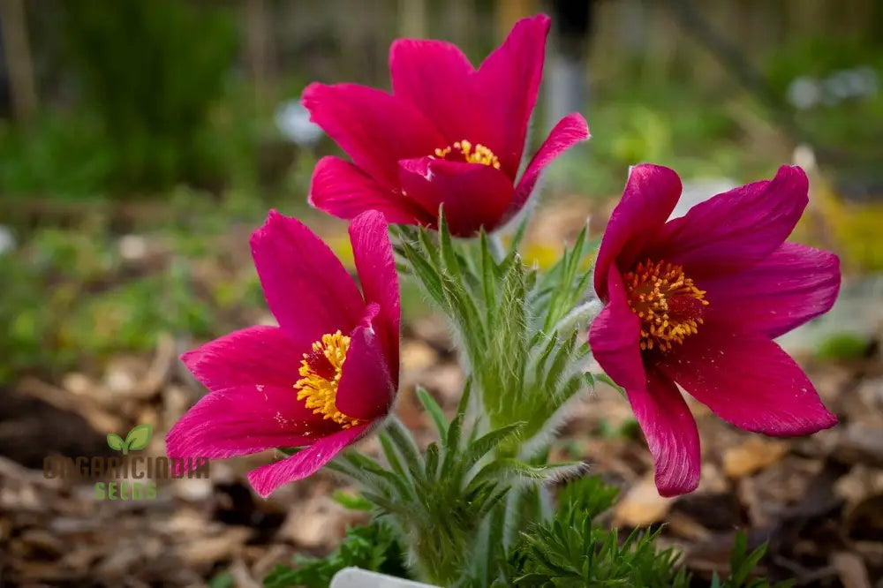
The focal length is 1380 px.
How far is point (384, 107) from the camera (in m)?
0.30
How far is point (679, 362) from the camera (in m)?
0.28
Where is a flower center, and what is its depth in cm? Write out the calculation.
Position in the image: (324, 377)
Opposite edges: (324, 335), (325, 418)
Size in the image = √((325 − 324)² + (418 − 335)²) = 83 px
Real size ≈ 1.7 cm
Distance from the camera = focal length × real size ÷ size in the image = 1380 × 1.7 ÷ 83 = 28.3 cm
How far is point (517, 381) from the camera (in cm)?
28.5
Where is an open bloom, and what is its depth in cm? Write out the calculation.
Position in the image: (708, 312)
Opposite edges: (695, 487), (716, 196)
Size in the image = √((716 − 695)² + (487 − 196)²) = 292 px
Real size ≈ 5.8 cm
Distance from the camera = focal length × real size ÷ size in the image = 1380 × 5.8 ÷ 292 = 27.4 cm
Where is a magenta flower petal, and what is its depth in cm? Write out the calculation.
Position in the image: (747, 381)
Opposite edges: (662, 355), (835, 424)
Size in the image = √((835 − 662)² + (424 − 355)²) = 186 px
Real size ≈ 3.7 cm
Distance from the camera = focal length × real size ÷ size in the image = 1380 × 3.7 ÷ 186 = 27.5 cm
